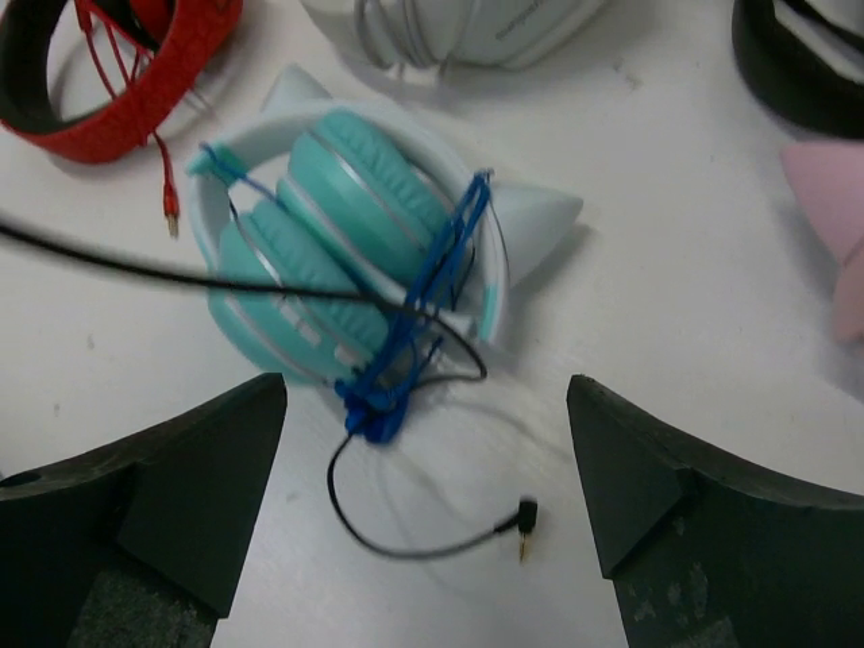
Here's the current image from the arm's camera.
distance left right from fingers to the teal cat-ear headphones at (353,222)? left 3.1 cm
What's the approach-axis offset to the earcup at (346,165) from the fingertips? 9.9 cm
Please check if the fingers are aligned to the earcup at (346,165) within 2 cm. no
Approach-axis distance from fingertips to the teal cat-ear headphones at (353,222), please. 8.3 cm
